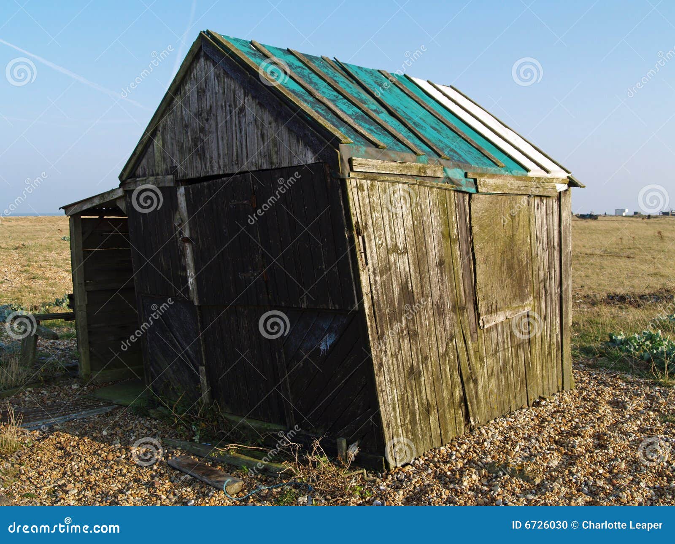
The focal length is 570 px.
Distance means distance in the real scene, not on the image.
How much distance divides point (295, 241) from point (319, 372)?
136cm

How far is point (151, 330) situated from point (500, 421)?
4.81 m

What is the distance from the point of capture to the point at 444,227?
617 cm

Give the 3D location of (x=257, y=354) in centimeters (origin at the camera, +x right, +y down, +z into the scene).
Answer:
(-90, 92, 638)

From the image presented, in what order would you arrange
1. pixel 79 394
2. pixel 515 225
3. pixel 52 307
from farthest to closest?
pixel 52 307, pixel 79 394, pixel 515 225

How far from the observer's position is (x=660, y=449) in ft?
20.2

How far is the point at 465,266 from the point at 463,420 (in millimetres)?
1742

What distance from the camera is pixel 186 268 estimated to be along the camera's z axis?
22.8 ft

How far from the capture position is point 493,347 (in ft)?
22.6

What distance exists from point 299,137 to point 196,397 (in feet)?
12.2

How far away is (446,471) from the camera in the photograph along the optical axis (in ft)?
18.0

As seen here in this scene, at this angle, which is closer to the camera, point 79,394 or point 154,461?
point 154,461

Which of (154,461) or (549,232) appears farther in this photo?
(549,232)

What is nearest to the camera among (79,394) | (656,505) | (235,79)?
(656,505)

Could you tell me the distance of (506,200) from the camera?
7.11m

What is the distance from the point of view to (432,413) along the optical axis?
234 inches

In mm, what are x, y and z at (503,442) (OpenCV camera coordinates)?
(1845, 1892, 6301)

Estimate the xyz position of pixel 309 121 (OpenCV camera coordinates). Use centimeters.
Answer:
(-27, -142, 535)

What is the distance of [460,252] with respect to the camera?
6387 mm

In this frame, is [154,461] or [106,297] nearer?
[154,461]

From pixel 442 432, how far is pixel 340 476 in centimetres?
140

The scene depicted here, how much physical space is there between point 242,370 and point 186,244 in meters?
1.67

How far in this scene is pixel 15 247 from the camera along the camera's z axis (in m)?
28.0
